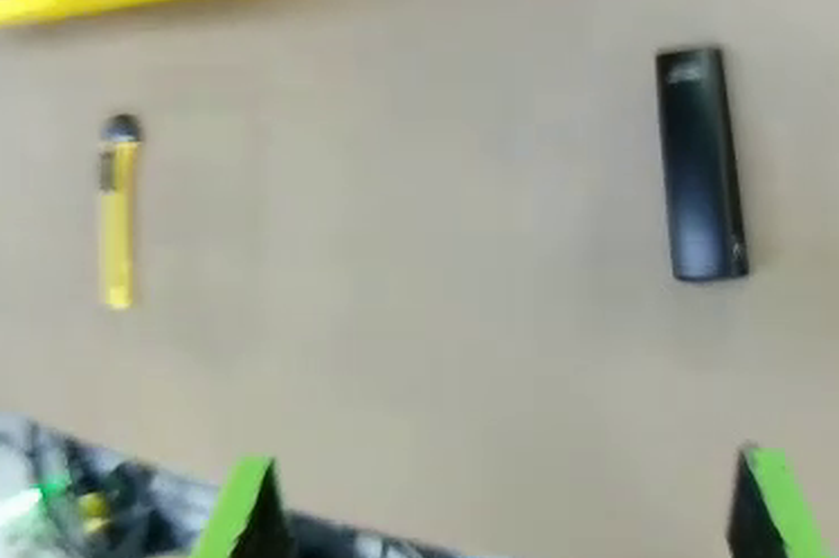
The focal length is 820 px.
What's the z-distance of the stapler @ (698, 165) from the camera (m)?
0.367 m
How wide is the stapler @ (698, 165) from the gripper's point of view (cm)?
3.5 cm
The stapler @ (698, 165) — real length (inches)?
4.3 in
